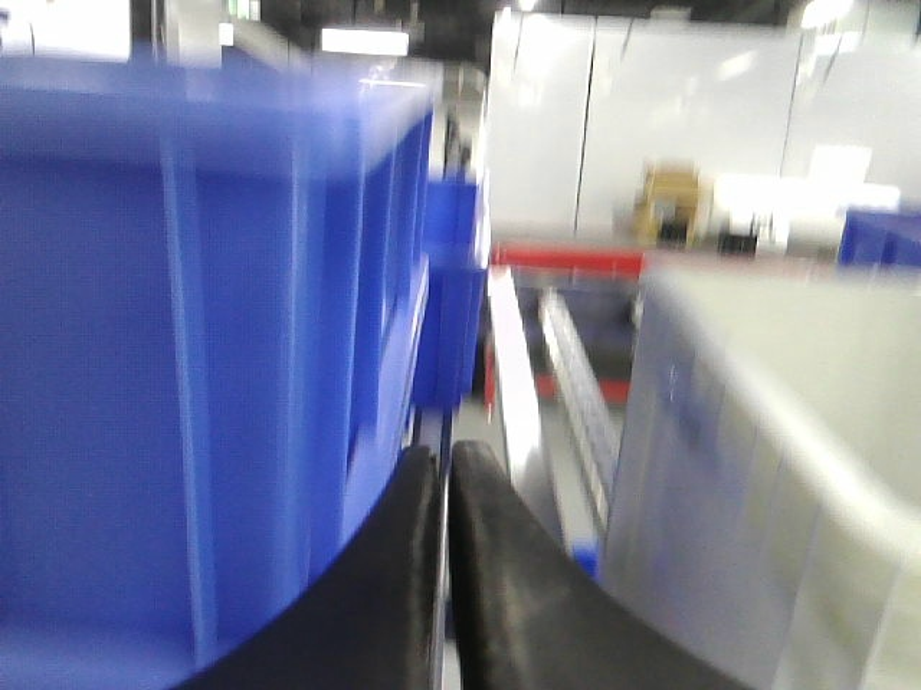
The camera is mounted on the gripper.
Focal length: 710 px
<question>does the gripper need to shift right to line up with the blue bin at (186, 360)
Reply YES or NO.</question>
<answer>NO</answer>
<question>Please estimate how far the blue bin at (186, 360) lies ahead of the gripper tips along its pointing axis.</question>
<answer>6.7 cm</answer>
